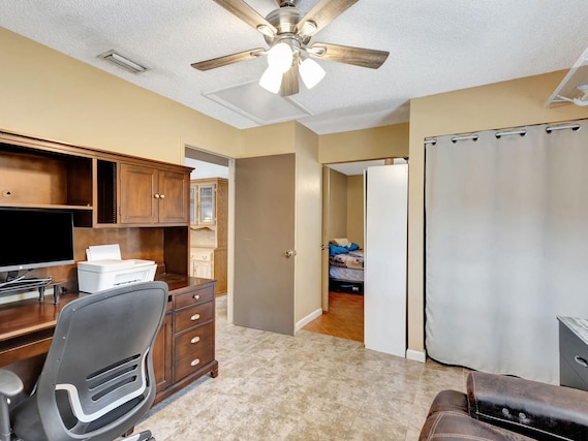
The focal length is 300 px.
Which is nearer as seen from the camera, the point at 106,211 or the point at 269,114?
the point at 106,211

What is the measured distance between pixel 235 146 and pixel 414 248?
95.9 inches

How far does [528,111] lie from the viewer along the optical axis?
2.59 meters

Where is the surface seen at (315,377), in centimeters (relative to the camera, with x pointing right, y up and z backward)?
(18, -137, -263)

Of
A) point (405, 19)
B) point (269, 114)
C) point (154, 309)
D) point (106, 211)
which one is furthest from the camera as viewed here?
point (269, 114)

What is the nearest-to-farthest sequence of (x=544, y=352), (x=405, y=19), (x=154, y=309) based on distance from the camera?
(x=154, y=309), (x=405, y=19), (x=544, y=352)

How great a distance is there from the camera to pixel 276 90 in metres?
1.80

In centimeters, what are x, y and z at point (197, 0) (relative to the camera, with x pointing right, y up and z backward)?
(-52, 119, -161)

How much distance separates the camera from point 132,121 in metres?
2.56

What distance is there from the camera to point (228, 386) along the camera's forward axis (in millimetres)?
2441

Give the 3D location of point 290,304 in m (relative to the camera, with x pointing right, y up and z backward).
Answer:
(-0.04, -0.98, -3.54)

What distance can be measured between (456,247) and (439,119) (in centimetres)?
120

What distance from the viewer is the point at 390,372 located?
2.76 meters

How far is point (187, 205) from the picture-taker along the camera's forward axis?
2708 millimetres

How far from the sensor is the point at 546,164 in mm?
2556

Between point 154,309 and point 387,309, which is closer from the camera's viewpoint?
point 154,309

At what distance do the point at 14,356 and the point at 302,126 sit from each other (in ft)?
10.9

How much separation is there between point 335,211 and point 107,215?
16.8 feet

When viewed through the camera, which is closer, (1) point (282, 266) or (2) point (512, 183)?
(2) point (512, 183)

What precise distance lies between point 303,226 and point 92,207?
2.32 m

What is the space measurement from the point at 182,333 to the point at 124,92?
6.72ft

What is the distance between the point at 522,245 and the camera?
2.62 metres

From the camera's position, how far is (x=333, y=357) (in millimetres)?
3015
